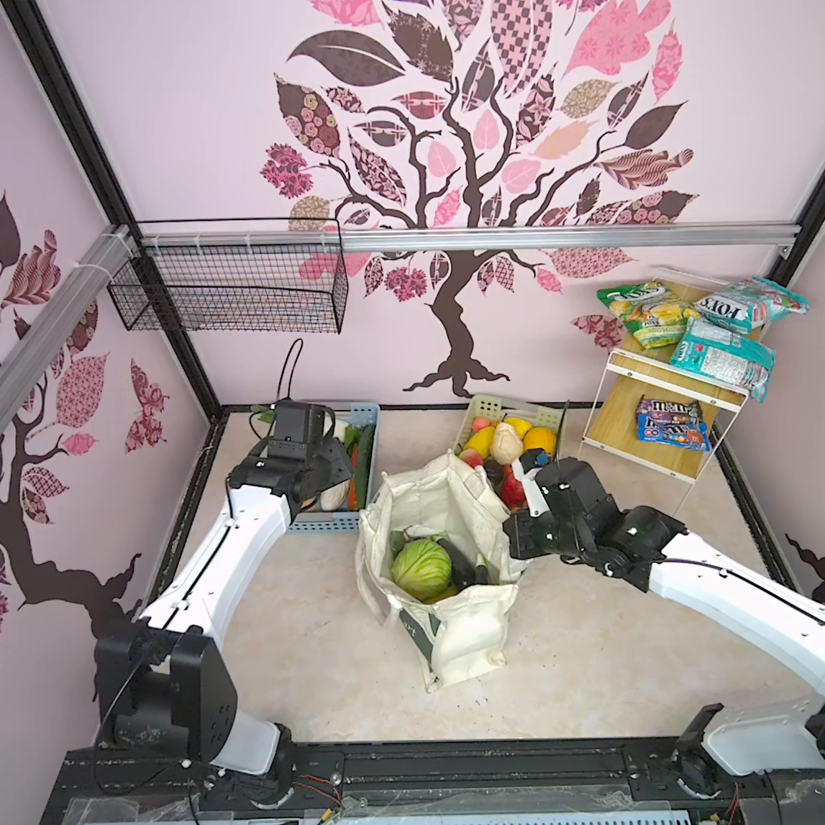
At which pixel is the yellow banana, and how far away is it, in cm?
(480, 442), 109.6 cm
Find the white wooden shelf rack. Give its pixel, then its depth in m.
(648, 408), 0.983 m
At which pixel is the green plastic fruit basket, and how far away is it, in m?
(535, 413), 1.128 m
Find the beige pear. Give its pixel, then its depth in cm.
(506, 444), 104.9 cm
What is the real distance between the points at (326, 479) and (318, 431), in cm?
10.0
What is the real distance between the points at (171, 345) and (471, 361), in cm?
63.5
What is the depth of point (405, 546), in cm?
88.7
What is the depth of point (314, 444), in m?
0.668
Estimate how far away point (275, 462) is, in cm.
60.6
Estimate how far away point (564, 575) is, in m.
0.969
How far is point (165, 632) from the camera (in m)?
0.435
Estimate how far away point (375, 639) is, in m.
0.889
